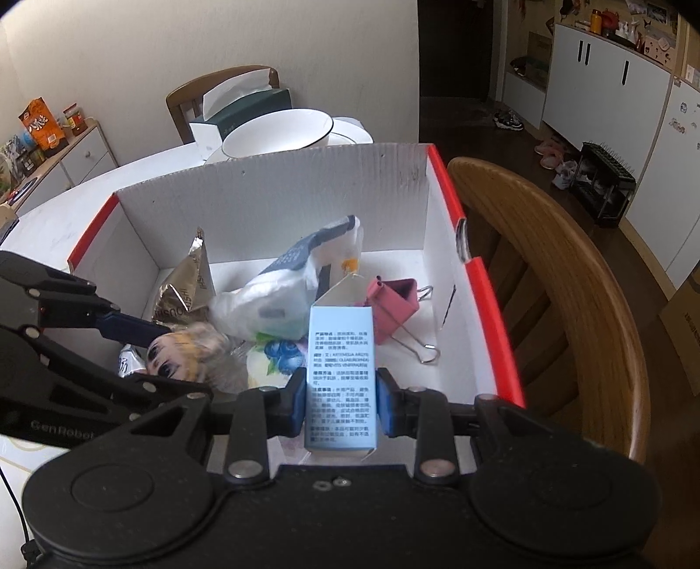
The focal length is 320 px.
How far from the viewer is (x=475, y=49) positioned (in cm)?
201.1

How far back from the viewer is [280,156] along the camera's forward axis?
0.224 meters

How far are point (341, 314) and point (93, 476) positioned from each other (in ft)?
0.387

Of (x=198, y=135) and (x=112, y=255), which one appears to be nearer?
(x=112, y=255)

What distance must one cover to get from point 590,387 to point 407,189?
0.234m

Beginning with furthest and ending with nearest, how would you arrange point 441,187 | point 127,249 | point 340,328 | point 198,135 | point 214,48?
point 214,48, point 198,135, point 127,249, point 441,187, point 340,328

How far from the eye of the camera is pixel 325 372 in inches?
5.21

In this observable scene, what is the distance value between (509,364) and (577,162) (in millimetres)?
2248

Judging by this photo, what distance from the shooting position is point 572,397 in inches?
10.03

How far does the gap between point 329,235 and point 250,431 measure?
15.1 cm

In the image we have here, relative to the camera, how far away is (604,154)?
1230 mm

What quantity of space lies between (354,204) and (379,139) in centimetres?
112.8

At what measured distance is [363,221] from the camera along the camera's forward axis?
0.271 metres

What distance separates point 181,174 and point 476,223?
0.358m

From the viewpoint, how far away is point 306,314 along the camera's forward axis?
7.27 inches

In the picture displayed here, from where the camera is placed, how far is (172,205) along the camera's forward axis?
25.5cm

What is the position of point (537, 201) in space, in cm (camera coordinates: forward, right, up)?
(28.8, 20.4, 10.2)

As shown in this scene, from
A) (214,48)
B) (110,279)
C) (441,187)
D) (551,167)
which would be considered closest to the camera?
(441,187)

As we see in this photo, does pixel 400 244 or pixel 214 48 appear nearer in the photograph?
pixel 400 244

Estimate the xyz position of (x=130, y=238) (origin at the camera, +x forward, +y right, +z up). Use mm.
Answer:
(265, -206, 59)

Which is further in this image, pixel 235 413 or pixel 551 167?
pixel 551 167

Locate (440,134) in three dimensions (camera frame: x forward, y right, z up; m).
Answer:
(2.008, 0.688, 1.158)

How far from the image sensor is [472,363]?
0.460ft
